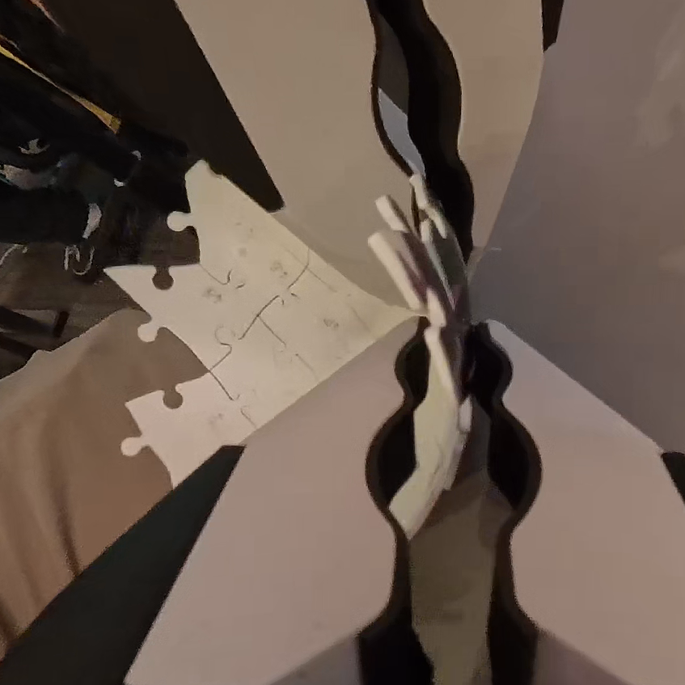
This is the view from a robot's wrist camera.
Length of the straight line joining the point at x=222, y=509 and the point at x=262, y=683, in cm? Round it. around 3 cm
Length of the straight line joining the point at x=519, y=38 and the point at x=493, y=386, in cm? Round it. around 7 cm
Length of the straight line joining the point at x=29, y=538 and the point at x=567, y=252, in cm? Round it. around 27 cm
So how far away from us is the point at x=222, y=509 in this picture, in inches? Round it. around 3 in
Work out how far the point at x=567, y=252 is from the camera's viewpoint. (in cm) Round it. around 17 cm
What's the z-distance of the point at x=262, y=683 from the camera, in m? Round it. around 0.06 m
